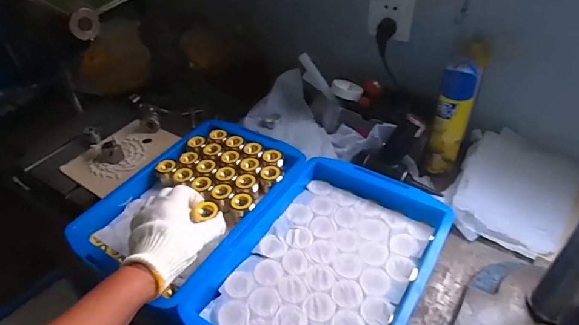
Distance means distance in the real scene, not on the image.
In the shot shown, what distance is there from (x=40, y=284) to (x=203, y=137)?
0.644 meters

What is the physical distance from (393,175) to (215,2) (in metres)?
0.585

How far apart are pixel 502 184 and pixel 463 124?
11.9cm

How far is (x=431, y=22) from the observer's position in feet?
2.302

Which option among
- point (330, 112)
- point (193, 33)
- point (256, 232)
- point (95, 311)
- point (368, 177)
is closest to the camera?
point (95, 311)

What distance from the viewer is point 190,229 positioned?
47.3 centimetres

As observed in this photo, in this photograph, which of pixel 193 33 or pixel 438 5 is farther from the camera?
pixel 193 33

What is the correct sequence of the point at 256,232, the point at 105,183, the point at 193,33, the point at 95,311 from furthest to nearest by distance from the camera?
the point at 193,33
the point at 105,183
the point at 256,232
the point at 95,311

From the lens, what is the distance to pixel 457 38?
69.0 cm

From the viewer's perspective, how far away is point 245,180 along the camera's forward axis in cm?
65.1

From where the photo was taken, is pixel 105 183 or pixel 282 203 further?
pixel 105 183

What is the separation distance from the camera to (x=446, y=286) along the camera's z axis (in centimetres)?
59.1

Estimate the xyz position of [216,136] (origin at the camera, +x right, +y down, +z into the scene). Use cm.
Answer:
(-14.3, -5.1, 74.9)

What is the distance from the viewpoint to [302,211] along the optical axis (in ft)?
2.089

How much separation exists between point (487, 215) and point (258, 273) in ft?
1.253

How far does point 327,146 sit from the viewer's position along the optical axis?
78.4 centimetres

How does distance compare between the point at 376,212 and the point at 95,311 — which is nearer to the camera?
the point at 95,311

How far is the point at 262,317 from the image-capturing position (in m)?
0.506

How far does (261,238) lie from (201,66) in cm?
56.6

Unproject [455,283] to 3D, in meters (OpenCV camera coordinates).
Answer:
(0.240, 0.176, 0.594)

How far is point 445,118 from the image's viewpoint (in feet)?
2.242

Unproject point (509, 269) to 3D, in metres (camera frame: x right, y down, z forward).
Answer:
(0.297, 0.145, 0.555)

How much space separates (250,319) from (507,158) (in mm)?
520
